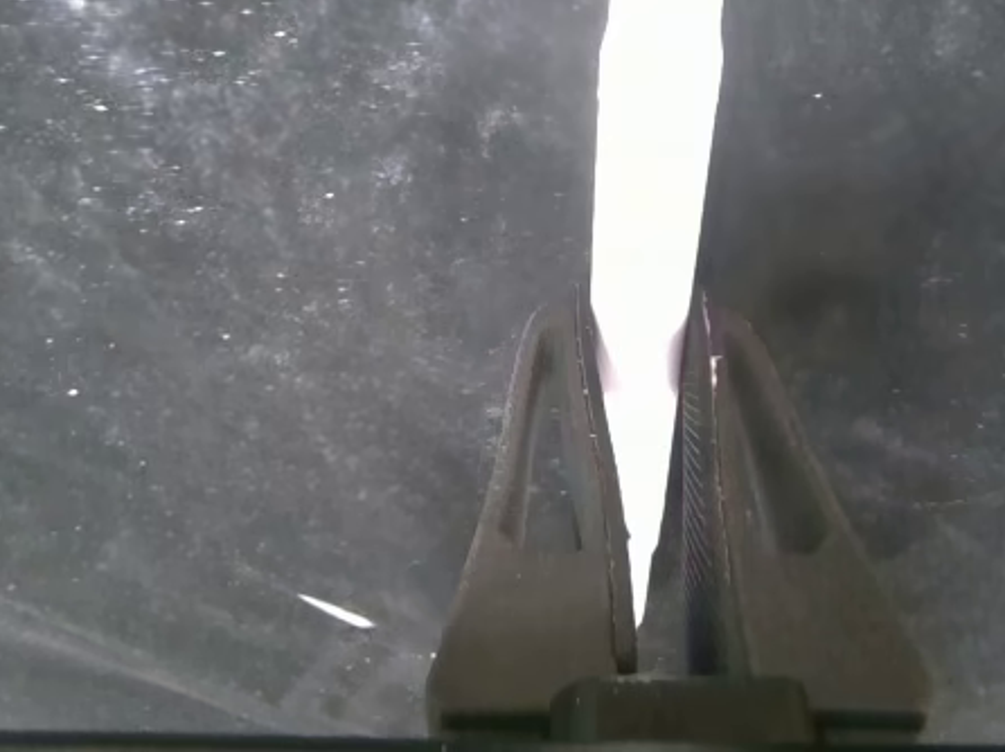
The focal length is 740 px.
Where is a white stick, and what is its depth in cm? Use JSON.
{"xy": [659, 124], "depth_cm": 10.7}
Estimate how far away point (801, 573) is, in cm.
7.8
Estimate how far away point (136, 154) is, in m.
0.115
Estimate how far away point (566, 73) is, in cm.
10.4
